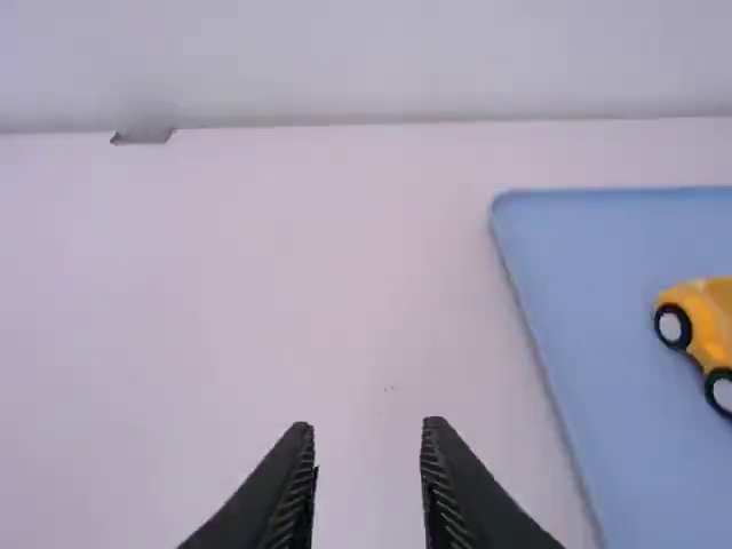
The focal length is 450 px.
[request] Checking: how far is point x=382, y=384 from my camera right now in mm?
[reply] 271 mm
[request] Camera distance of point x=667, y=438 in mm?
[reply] 239 mm
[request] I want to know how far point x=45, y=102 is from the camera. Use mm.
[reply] 508 mm
